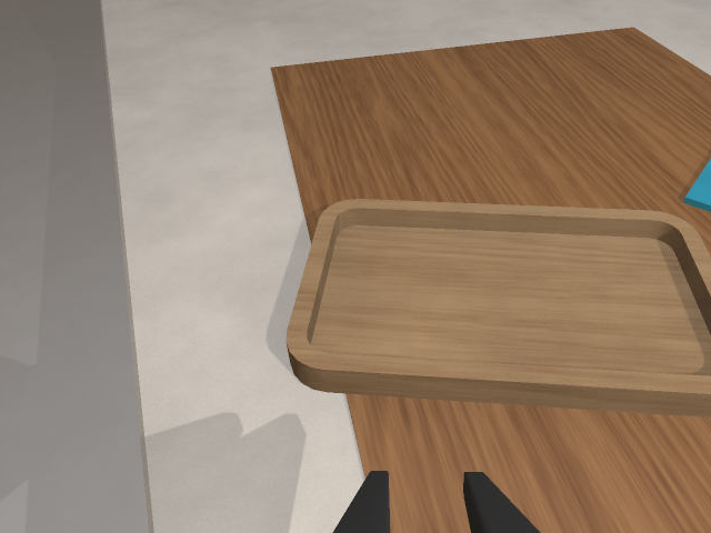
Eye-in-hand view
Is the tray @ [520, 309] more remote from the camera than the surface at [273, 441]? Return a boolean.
true

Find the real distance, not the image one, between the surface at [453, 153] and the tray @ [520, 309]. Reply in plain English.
The distance from the surface at [453, 153] to the tray @ [520, 309] is 129 millimetres.

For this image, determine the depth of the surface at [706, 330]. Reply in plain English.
Relative to the camera, the surface at [706, 330] sits at a depth of 220 millimetres.

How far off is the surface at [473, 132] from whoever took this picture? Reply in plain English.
Looking through the camera, the surface at [473, 132] is about 348 millimetres away.

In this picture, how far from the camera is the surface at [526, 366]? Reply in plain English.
Seen from the camera, the surface at [526, 366] lies at a depth of 199 millimetres.

